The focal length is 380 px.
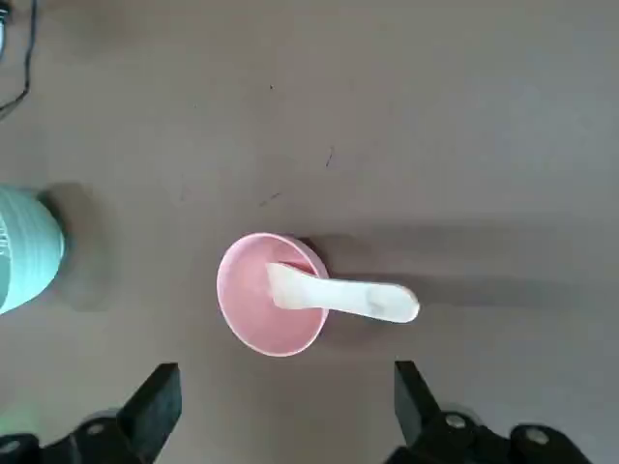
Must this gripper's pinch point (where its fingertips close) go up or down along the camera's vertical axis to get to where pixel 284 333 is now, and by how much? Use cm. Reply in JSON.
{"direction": "down", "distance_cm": 4.5}

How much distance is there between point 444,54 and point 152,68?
34.2 cm

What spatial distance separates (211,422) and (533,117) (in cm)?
49.8

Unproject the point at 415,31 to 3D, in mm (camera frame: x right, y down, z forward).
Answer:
(89, -173, 317)

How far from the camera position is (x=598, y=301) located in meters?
0.28

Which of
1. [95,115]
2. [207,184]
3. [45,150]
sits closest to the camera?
[207,184]

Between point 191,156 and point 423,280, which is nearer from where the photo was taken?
point 423,280

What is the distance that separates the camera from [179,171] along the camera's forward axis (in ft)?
1.50

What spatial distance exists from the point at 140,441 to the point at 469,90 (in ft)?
1.05

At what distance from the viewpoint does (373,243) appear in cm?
35.9

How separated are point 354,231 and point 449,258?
0.298ft

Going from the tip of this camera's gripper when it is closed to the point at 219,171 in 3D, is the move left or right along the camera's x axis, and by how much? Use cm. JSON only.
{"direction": "left", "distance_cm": 9.7}

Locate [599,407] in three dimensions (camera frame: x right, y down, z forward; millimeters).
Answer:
(227, 137, 294)

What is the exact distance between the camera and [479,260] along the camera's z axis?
31.9 cm

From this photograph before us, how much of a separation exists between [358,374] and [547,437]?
0.31 m

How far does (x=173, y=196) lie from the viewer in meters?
0.47

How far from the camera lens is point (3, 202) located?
479mm

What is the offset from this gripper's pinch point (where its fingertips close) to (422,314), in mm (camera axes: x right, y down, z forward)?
(112, 21, 192)

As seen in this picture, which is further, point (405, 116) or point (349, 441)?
point (349, 441)

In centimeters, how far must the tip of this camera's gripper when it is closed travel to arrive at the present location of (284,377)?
29.4

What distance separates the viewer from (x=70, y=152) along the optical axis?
21.59 inches

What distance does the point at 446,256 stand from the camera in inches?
13.03

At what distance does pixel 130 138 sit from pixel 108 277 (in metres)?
0.21

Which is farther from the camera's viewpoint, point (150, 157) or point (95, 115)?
point (95, 115)

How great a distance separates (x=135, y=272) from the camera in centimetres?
51.7

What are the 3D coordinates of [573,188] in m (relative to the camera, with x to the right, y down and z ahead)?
(0.199, -0.034, 0.282)

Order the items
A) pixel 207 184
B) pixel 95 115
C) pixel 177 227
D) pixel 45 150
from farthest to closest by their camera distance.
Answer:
pixel 45 150 > pixel 95 115 > pixel 177 227 > pixel 207 184
